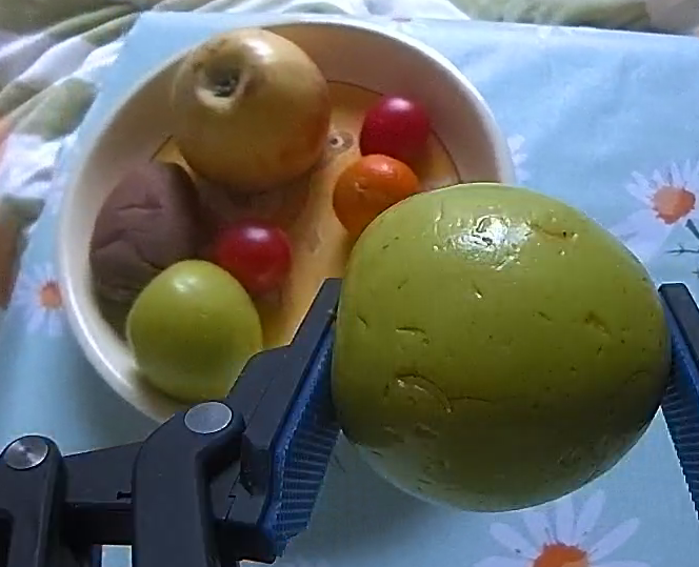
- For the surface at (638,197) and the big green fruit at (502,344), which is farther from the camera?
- The surface at (638,197)
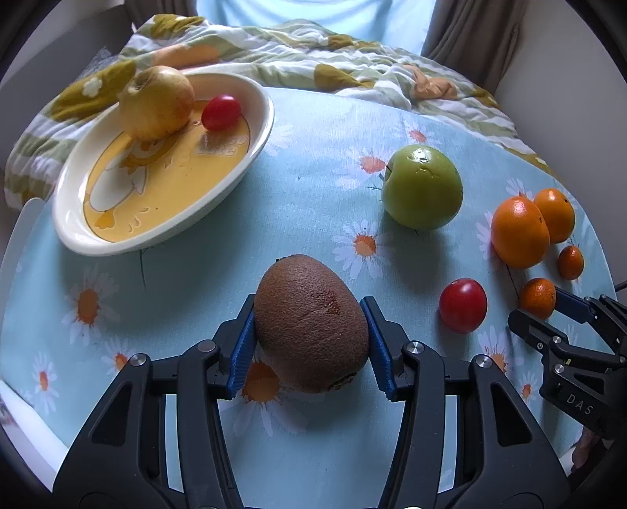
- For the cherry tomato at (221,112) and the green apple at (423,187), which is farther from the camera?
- The cherry tomato
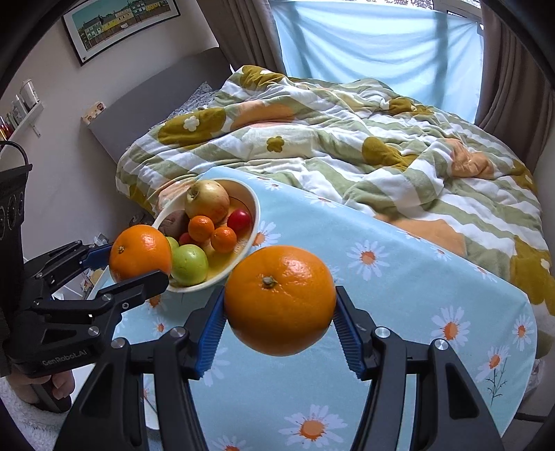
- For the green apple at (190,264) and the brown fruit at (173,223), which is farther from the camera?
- The brown fruit
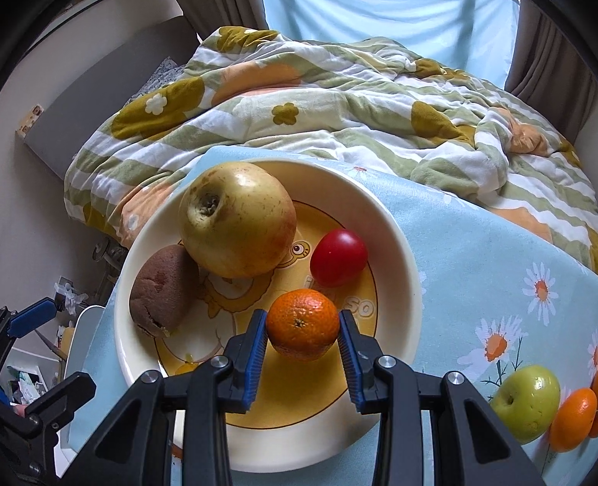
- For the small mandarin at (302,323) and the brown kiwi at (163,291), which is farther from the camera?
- The brown kiwi
